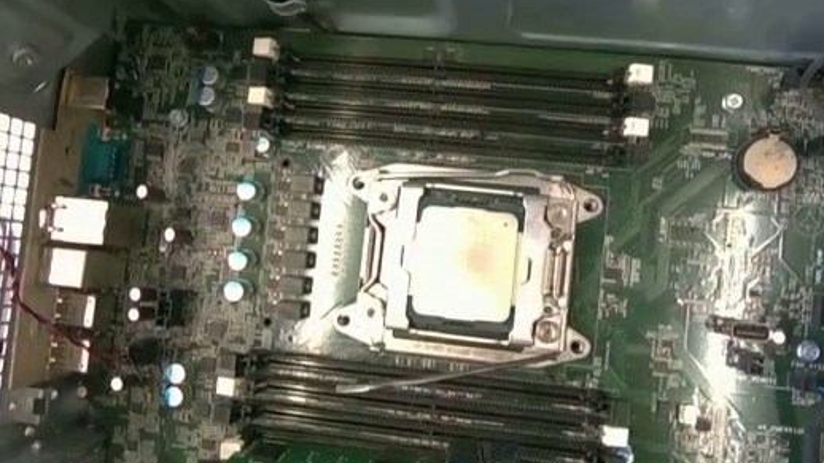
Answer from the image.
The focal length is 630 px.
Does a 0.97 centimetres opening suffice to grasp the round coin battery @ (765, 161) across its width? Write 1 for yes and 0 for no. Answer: 0
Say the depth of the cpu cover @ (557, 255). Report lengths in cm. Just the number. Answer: 24.6
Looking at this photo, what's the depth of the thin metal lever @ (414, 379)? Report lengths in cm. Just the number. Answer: 25.1
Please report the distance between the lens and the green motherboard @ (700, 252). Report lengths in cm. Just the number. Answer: 24.7
